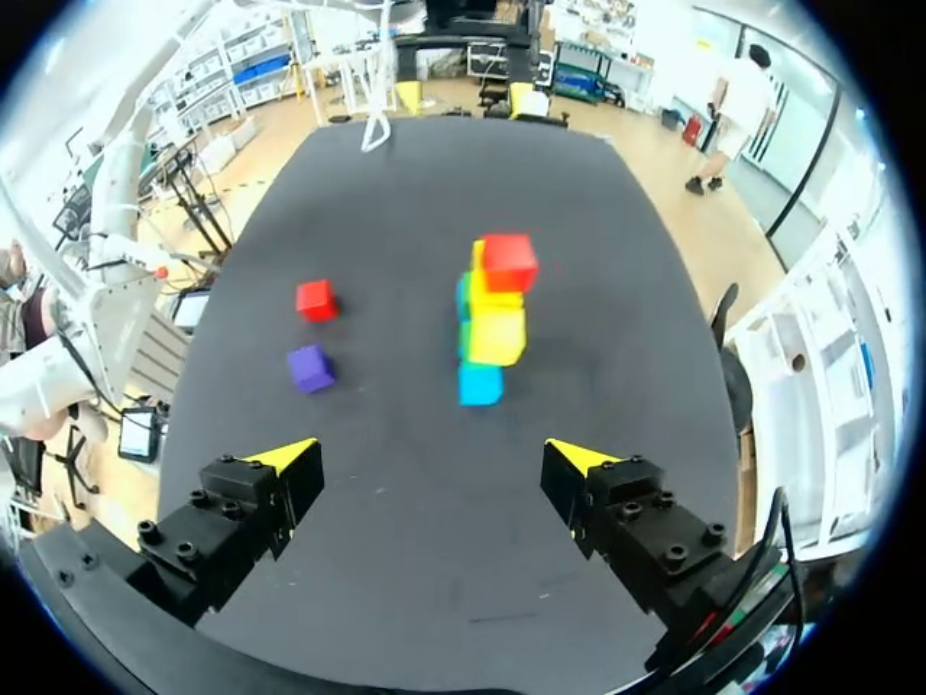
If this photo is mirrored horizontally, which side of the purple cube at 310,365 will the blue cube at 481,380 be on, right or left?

left

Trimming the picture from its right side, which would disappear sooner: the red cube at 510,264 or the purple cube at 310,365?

the red cube

